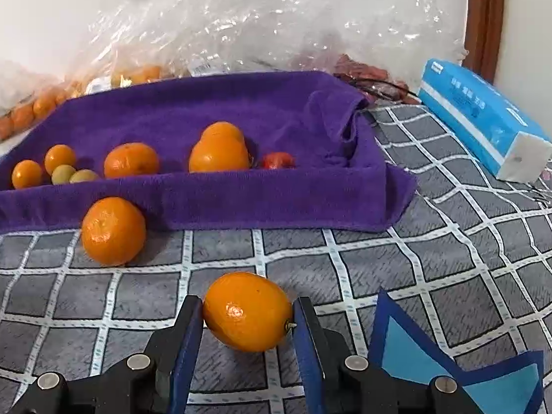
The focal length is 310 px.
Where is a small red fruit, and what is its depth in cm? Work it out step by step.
Pixel: (276, 159)
Endpoints: (261, 160), (294, 160)
Size in pixels = 294 − 261 = 33 px
Actual size ≈ 2.2 cm
Depth = focal length × actual size ÷ size in pixels = 310 × 2.2 ÷ 33 = 20.7 cm
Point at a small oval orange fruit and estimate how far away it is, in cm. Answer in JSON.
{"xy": [130, 159], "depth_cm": 20.1}
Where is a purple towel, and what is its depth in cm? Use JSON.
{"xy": [342, 184], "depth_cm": 16.8}
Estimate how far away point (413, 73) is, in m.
0.360
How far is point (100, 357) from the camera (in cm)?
12.8
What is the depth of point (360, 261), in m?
0.159
